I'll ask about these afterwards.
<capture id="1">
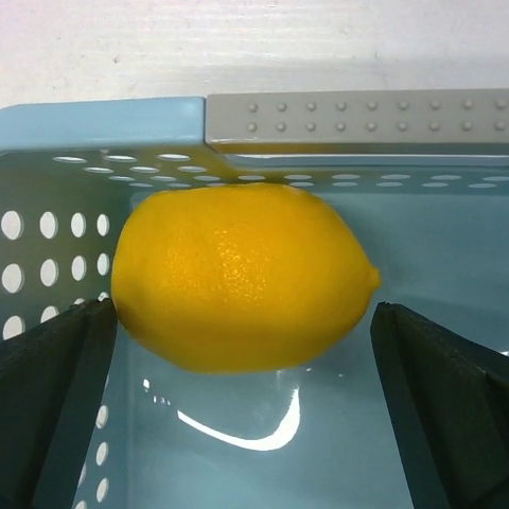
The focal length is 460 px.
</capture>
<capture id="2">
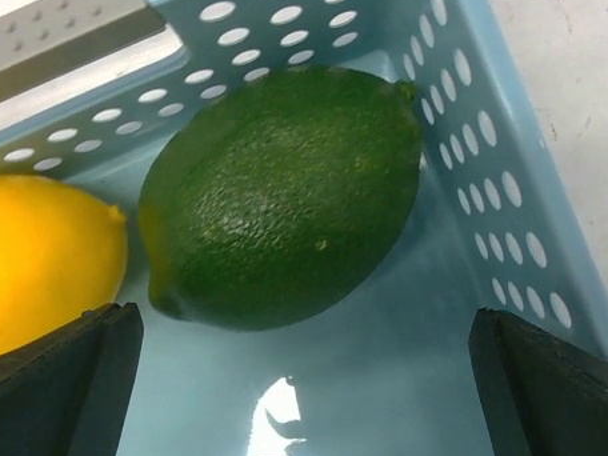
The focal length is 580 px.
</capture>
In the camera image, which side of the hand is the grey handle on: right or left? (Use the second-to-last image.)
right
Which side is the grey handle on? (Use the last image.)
left
